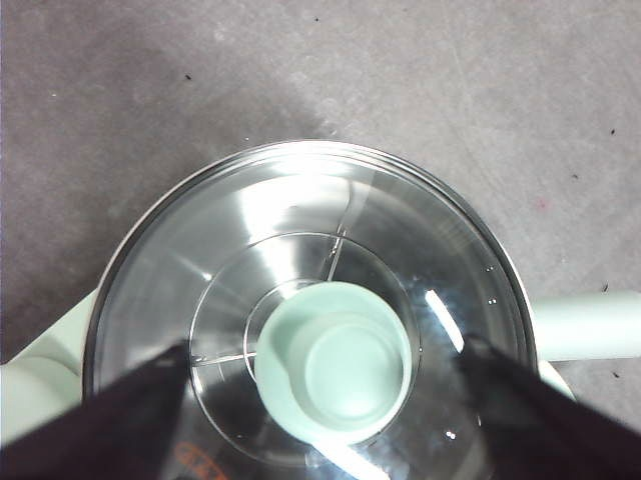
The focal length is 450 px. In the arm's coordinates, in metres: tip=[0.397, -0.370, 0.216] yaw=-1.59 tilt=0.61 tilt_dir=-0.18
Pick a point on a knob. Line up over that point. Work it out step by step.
Knob: pixel (333, 361)
Going straight down, the gripper lands at: (331, 349)
Error right in the picture ≈ 0.000 m
Error up in the picture ≈ -0.003 m
Picture right, in the arm's axes = (cos(yaw), sin(yaw)) = (cos(-1.59), sin(-1.59)) = (-0.019, -1.000)
Picture up, in the arm's axes = (-sin(yaw), cos(yaw)) = (1.000, -0.019)
Move = error right · picture right + error up · picture up = 0.000 · (-0.019, -1.000) + (-0.003) · (1.000, -0.019) = (-0.003, 0.000) m
Goal = tip + move = (0.397, -0.370) + (-0.003, 0.000) = (0.394, -0.370) m
Distance to move = √((-0.003)² + 0.000²) = 0.003 m
Lined up already (within 0.02 m)? 0.003 < 0.02, so yes
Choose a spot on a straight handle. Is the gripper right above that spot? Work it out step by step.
Straight handle: pixel (591, 324)
Going straight down, the gripper lands at: (331, 349)
Error right in the picture ≈ 0.124 m
Error up in the picture ≈ 0.011 m
Picture right, in the arm's axes = (cos(yaw), sin(yaw)) = (cos(-1.59), sin(-1.59)) = (-0.019, -1.000)
Picture up, in the arm's axes = (-sin(yaw), cos(yaw)) = (1.000, -0.019)
Move = error right · picture right + error up · picture up = 0.124 · (-0.019, -1.000) + 0.011 · (1.000, -0.019) = (0.009, -0.124) m
Goal = tip + move = (0.397, -0.370) + (0.009, -0.124) = (0.406, -0.494) m
Distance to move = √(0.009² + (-0.124)²) = 0.124 m
Lined up (within 0.02 m)? 0.124 ≥ 0.02, so no
